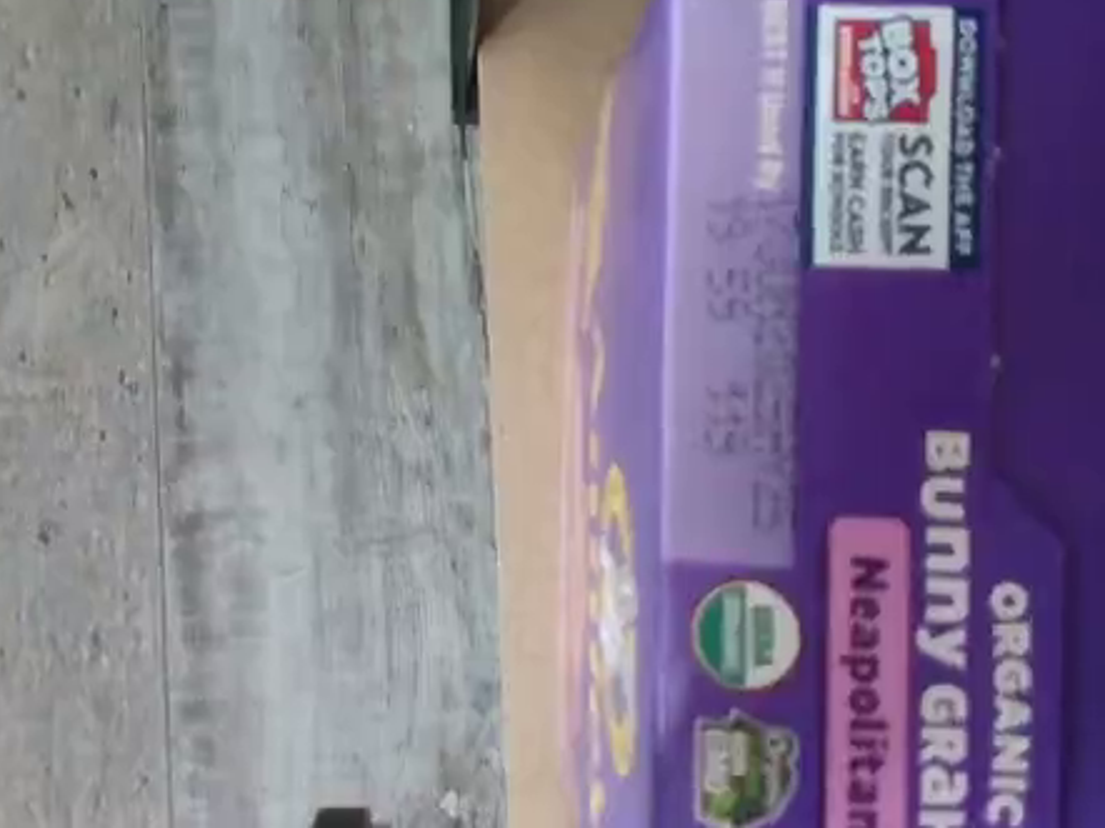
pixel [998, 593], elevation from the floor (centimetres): 28
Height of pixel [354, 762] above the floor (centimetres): 0
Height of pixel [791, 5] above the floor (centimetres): 28
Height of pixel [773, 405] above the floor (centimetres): 28
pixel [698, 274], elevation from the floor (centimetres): 27
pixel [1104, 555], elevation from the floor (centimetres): 28
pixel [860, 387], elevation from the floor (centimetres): 28
